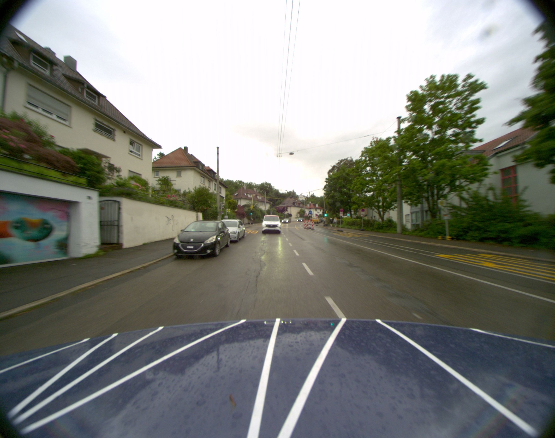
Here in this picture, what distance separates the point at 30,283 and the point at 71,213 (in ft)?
10.1

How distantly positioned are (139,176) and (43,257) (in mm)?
14926

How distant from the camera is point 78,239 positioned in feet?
22.2

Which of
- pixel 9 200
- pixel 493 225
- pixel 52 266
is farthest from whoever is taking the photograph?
pixel 493 225

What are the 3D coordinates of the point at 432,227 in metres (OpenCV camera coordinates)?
(10.83, 0.41, 13.70)

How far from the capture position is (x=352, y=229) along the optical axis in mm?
25535

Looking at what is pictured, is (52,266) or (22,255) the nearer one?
(22,255)

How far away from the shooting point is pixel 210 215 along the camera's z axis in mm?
22535

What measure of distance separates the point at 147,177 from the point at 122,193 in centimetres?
1236

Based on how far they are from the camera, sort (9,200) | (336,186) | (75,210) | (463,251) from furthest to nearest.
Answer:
(336,186), (463,251), (75,210), (9,200)

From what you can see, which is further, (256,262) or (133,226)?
(133,226)

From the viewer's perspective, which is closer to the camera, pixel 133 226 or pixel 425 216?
pixel 133 226

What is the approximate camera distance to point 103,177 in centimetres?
988

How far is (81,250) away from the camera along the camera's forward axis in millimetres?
6848

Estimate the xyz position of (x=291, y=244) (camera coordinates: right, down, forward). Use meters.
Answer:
(0.85, 1.49, 12.46)

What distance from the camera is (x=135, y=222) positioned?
956 cm

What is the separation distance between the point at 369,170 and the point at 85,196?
25200 mm

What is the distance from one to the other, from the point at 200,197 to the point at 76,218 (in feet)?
57.3

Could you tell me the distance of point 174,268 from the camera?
6.59m

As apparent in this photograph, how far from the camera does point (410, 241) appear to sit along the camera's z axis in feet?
41.2

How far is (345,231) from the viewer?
23630 millimetres

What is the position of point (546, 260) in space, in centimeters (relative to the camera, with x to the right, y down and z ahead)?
(898, 132, 654)

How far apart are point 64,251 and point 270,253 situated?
7451mm
